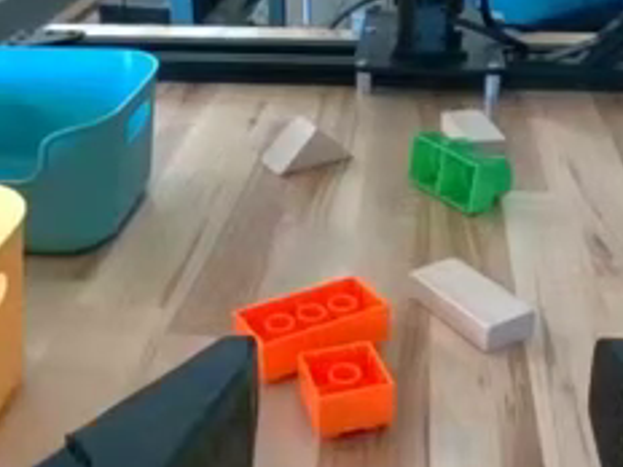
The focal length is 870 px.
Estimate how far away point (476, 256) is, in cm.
48.2
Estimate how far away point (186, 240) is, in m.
0.501
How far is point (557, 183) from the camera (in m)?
0.568
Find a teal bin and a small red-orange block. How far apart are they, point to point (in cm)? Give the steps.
Teal bin: pixel (22, 116), depth: about 58.5 cm
Small red-orange block: pixel (345, 374), depth: about 36.0 cm
Offset in the image plane: about 26.0 cm
Depth offset = 58.5 - 36.0 = 22.5 cm
Total distance = sqrt(offset in the image plane^2 + depth offset^2) = sqrt(26.0^2 + 22.5^2) = 34.4 cm
